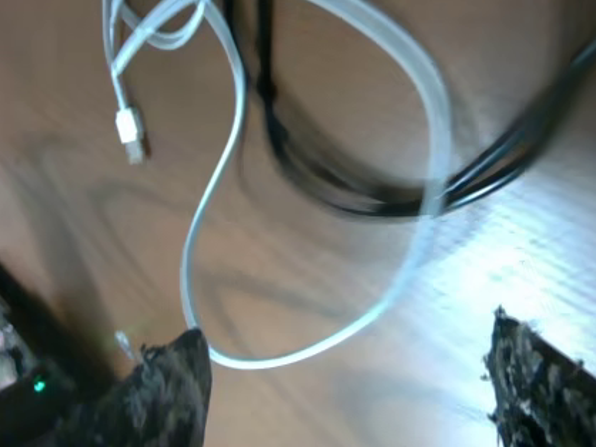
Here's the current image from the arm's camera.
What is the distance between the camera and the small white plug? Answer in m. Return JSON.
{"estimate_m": 0.245}
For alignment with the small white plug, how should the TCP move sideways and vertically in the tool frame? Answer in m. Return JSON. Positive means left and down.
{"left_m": 0.110, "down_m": -0.004}
